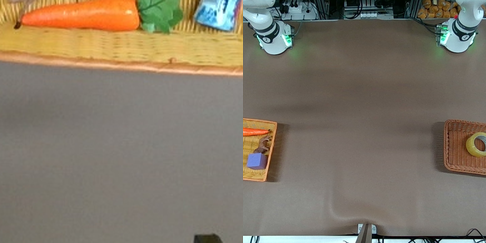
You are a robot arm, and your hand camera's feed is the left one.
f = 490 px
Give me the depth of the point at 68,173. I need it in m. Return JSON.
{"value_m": 0.638}
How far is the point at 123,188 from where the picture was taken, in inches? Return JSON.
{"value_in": 25.6}
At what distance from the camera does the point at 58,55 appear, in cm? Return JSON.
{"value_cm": 53.6}
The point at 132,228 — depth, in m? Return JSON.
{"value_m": 0.669}
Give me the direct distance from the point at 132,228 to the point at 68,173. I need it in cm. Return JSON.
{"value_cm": 11.6}
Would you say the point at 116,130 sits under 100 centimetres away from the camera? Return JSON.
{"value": true}
